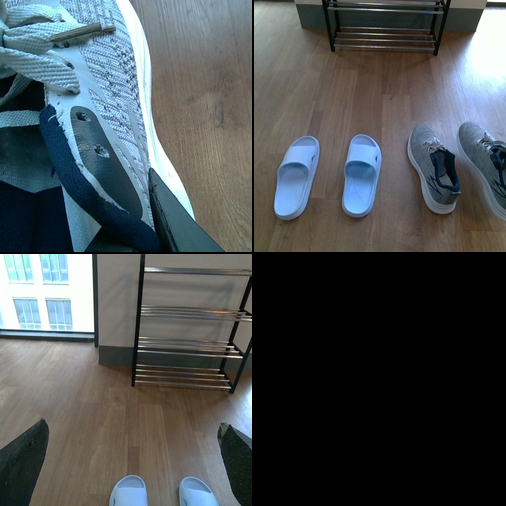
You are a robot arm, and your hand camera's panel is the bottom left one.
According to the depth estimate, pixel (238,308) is 102.1 cm from the camera.
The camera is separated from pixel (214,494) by 60.7 cm.
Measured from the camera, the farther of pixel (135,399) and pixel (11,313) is pixel (11,313).
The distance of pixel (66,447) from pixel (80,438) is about 5.9 cm.
